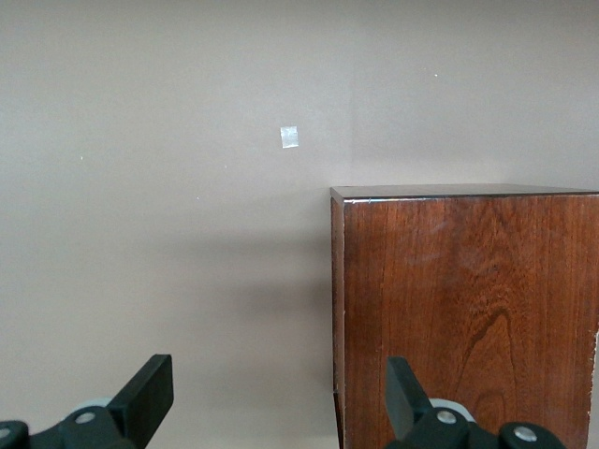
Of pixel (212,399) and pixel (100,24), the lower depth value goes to pixel (100,24).
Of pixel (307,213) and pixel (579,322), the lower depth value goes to pixel (579,322).
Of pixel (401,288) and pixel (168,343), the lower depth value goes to pixel (401,288).
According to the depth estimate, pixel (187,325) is 23 in from the camera.
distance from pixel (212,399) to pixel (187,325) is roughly 5 in
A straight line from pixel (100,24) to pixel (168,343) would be 19 in long.
